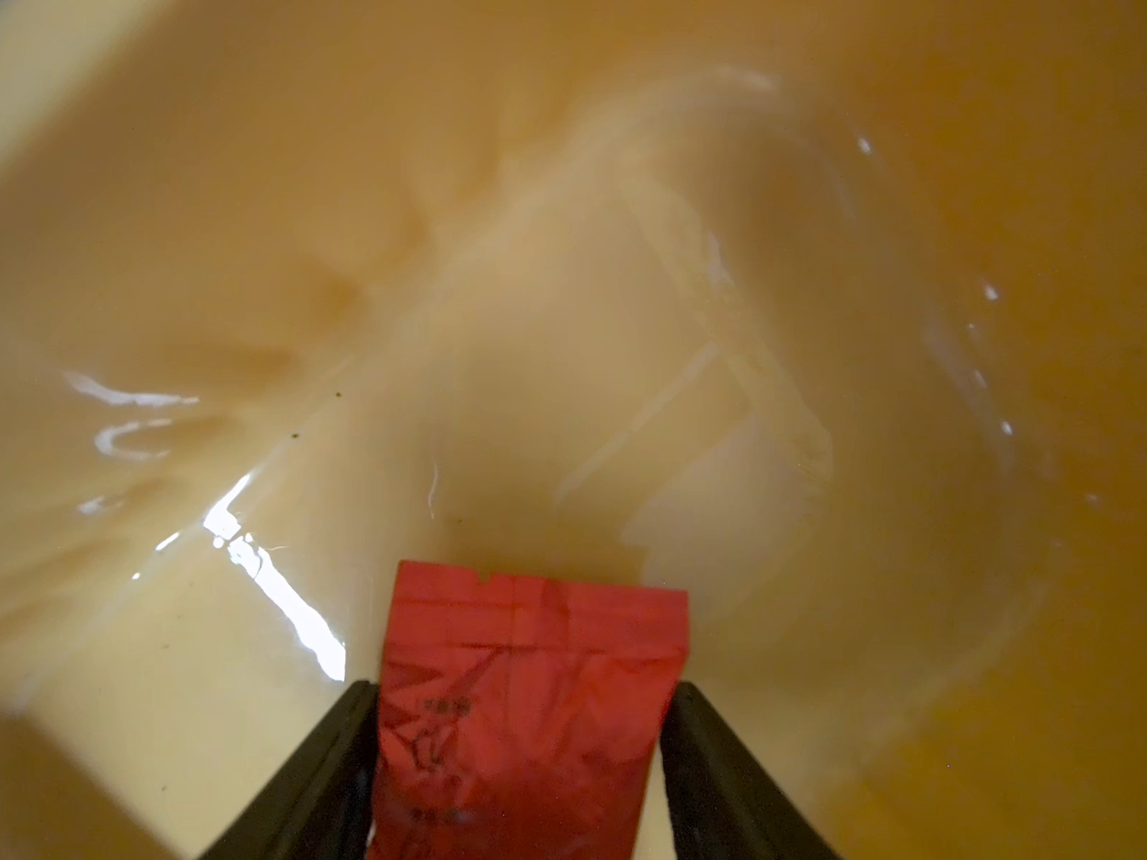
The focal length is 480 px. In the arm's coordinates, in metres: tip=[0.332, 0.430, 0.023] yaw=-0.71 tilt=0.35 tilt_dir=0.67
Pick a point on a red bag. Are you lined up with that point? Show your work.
Red bag: at (530, 670)
Spot straight below the gripper: (516, 708)
Offset right in the image ≈ 0.001 m
Offset up in the image ≈ 0.017 m
Image right, in the arm's axes = (cos(yaw), sin(yaw)) = (cos(-0.71), sin(-0.71)) = (0.758, -0.652)
Image up, in the arm's axes = (-sin(yaw), cos(yaw)) = (0.652, 0.758)
Move = offset right × image right + offset up × image up = 0.001 × (0.758, -0.652) + 0.017 × (0.652, 0.758) = (0.012, 0.012) m
New position = tip + move = (0.332, 0.430) + (0.012, 0.012) = (0.344, 0.442) m
Length of the move = √(0.012² + 0.012²) = 0.017 m
Lined up (within 0.02 m)? 0.017 < 0.02, so yes
